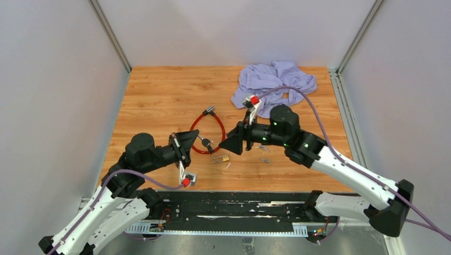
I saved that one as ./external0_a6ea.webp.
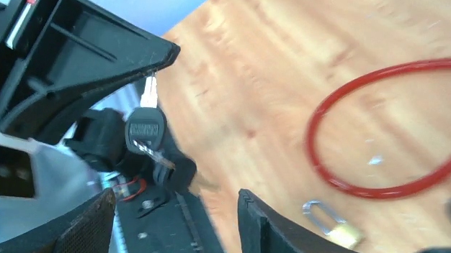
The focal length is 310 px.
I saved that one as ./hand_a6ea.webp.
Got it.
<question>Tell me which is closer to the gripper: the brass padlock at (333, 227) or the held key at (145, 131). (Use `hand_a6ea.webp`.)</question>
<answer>The nearer one: the held key.</answer>
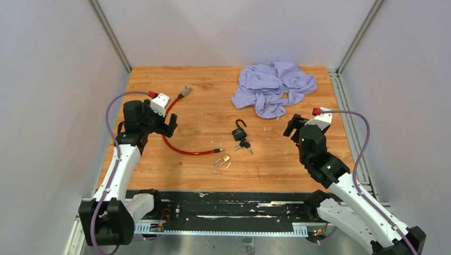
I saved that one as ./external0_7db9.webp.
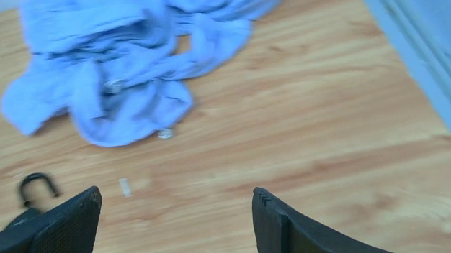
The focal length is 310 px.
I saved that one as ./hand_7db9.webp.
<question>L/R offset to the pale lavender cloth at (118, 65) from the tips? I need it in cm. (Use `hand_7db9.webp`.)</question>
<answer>My estimate is 8.9 centimeters left.</answer>
